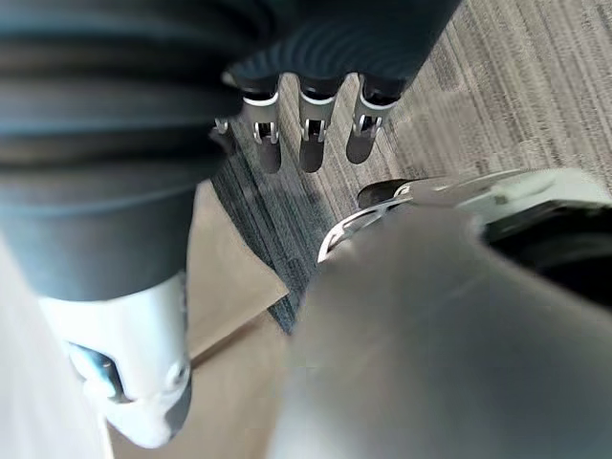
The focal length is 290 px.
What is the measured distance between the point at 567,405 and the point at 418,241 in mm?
97

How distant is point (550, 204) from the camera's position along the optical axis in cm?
16.7

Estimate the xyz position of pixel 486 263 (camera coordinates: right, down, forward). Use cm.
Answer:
(8.5, 1.0, 13.0)

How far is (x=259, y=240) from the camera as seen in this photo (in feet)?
2.053

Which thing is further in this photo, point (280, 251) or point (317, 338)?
point (280, 251)

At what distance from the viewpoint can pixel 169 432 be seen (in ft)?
0.258

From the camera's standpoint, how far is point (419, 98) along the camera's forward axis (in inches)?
20.18

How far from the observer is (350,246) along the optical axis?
0.566ft

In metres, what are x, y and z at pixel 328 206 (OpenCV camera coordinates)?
(0.061, -0.071, 0.584)

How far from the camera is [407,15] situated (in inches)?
2.58

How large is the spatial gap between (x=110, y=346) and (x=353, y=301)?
0.097 meters

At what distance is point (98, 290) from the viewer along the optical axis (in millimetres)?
54

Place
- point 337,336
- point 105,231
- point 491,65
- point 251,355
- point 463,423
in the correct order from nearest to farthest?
point 105,231
point 463,423
point 337,336
point 251,355
point 491,65

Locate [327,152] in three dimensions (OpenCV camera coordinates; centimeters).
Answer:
(5.8, -17.4, 56.7)

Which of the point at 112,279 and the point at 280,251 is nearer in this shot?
the point at 112,279

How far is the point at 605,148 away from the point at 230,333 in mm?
636

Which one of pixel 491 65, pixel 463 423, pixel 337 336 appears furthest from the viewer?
pixel 491 65

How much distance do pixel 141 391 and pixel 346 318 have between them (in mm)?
82

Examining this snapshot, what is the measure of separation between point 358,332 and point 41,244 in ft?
0.338

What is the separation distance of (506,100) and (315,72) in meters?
0.557

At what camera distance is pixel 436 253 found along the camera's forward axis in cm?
14.6

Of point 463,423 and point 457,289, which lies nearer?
point 463,423

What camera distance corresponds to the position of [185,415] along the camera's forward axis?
0.264 feet
